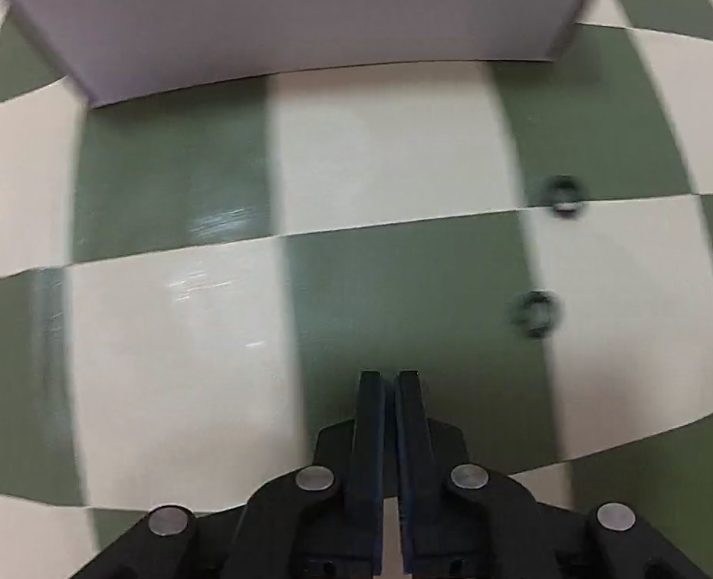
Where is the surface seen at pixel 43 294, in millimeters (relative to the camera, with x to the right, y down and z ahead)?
(-108, 4, 136)

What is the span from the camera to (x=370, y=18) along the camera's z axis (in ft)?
0.414

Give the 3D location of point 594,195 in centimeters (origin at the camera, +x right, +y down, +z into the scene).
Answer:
(8.0, -3.1, 14.1)

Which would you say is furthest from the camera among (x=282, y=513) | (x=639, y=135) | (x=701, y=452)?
(x=639, y=135)

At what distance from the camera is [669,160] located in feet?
0.473

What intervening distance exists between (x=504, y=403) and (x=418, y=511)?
6.6cm

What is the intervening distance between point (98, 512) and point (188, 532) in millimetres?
88

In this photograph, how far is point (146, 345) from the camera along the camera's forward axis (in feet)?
0.438

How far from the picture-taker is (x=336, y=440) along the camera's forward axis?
98 millimetres

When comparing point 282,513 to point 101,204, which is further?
point 101,204

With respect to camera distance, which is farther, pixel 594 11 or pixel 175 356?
pixel 594 11

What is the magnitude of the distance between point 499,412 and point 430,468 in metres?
0.055

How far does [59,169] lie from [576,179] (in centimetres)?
18.4

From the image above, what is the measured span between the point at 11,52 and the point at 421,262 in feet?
0.693

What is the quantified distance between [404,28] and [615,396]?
0.443 feet

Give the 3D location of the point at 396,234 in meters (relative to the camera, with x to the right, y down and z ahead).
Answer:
(0.012, -0.016, 0.139)

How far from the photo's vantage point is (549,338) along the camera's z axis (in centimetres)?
13.3

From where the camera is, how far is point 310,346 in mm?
133

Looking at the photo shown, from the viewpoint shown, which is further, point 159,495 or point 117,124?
point 117,124

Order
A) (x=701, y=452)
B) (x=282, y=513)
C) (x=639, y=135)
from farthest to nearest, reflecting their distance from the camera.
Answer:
(x=639, y=135), (x=701, y=452), (x=282, y=513)

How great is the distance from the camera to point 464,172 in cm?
14.3

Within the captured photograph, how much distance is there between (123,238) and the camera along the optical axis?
0.458 feet

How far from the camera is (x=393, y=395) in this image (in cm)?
12.5
